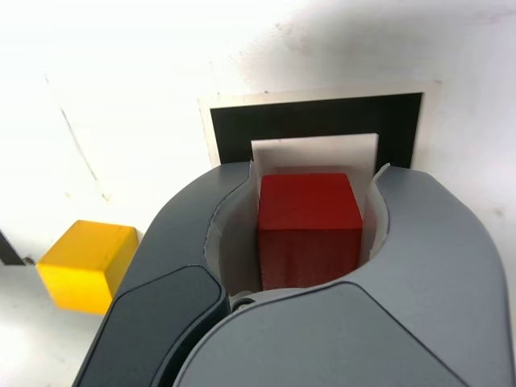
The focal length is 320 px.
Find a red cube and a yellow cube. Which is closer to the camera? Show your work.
Red cube: pixel (323, 249), depth ≈ 12.0 cm
Yellow cube: pixel (83, 269), depth ≈ 17.2 cm
Depths: 12.0 < 17.2
Closer: red cube
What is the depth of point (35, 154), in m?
0.181
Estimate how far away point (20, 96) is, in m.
0.161
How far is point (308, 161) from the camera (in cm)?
16.2
